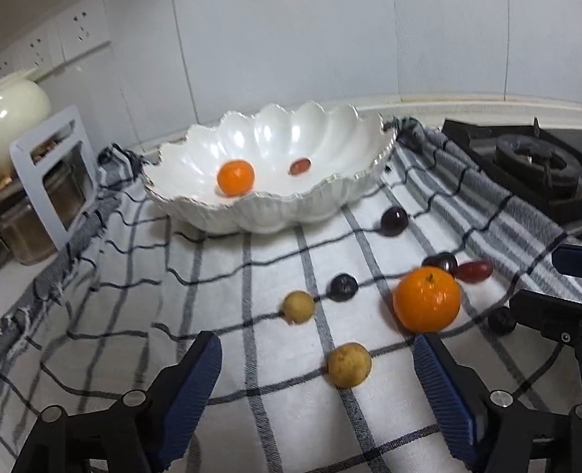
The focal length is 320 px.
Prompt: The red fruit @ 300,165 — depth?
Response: It's about 38.3 cm away.

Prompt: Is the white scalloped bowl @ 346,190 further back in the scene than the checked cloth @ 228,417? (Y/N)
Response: Y

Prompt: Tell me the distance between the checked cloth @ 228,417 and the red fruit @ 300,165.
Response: Looks like 29.5 cm.

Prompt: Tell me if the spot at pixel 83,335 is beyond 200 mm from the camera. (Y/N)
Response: Y

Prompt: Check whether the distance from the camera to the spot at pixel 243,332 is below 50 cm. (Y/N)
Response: Y

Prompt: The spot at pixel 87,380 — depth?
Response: It's roughly 19.7 cm from the lens.

